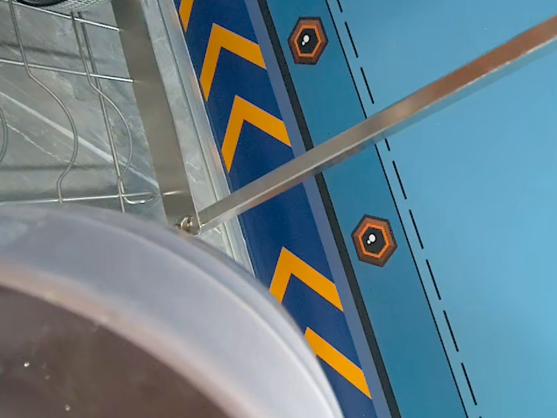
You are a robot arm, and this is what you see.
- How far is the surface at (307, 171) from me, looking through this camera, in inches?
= 10.3
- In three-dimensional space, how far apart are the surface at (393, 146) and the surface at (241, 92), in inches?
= 7.5
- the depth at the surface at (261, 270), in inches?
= 20.1
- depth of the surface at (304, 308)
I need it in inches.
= 18.9
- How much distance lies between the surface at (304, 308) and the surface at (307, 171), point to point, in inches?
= 9.8
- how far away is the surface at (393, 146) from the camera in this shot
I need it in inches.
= 15.8
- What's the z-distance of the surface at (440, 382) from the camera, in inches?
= 15.5
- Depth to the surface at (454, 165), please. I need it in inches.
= 14.5
